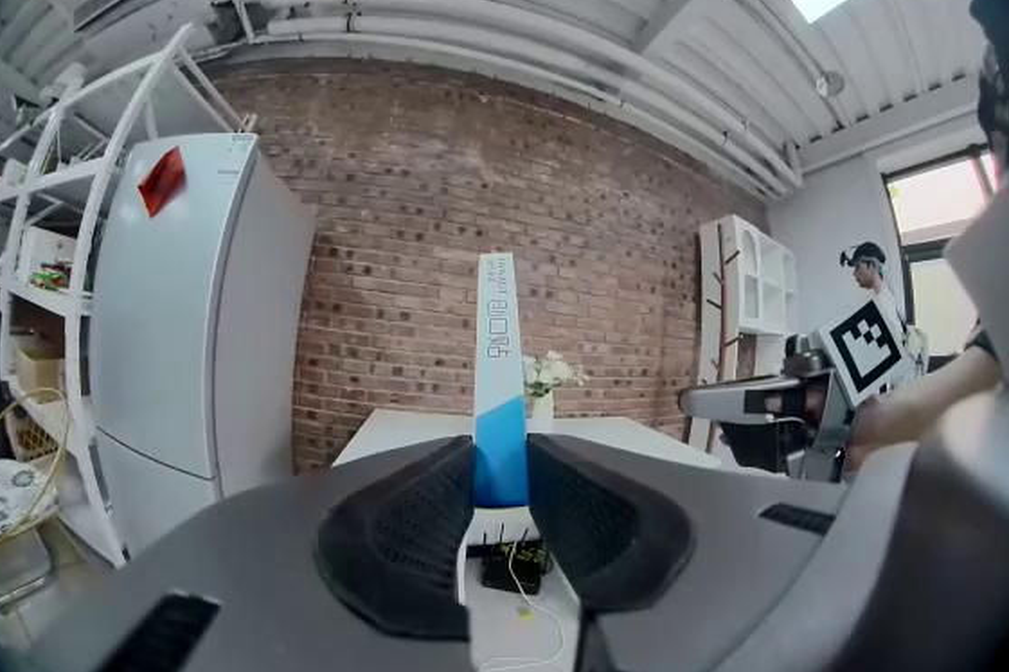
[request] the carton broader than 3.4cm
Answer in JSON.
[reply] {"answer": false}
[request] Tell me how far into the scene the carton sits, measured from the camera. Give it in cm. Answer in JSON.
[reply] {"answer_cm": 12.1}
